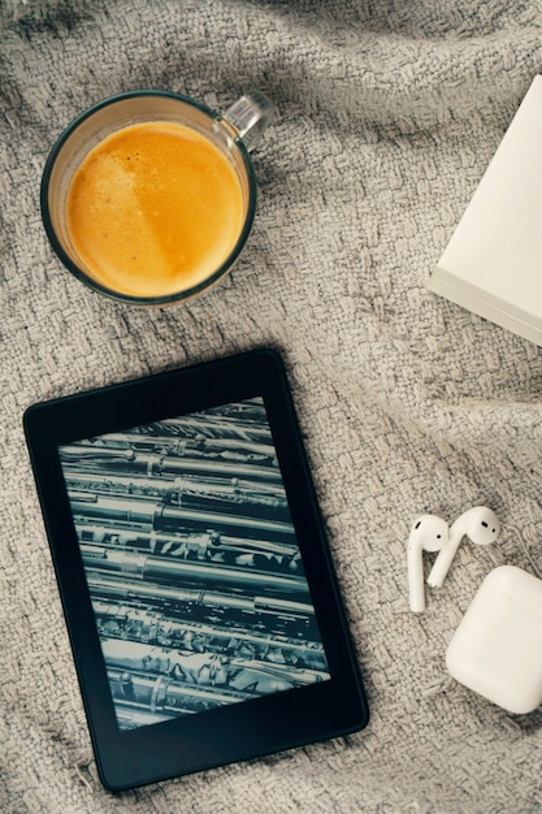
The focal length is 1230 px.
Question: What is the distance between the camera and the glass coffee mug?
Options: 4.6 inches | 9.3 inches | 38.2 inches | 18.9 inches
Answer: 18.9 inches

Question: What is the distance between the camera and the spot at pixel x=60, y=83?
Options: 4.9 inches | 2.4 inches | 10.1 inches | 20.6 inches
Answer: 20.6 inches

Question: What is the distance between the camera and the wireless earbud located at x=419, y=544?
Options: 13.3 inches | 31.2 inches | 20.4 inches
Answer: 20.4 inches

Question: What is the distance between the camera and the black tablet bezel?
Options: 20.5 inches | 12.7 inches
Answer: 20.5 inches

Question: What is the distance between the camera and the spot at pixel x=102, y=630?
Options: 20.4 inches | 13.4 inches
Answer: 20.4 inches

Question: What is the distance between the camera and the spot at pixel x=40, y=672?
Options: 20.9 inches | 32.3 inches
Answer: 20.9 inches

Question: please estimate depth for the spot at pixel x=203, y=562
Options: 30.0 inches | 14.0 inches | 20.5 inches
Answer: 20.5 inches

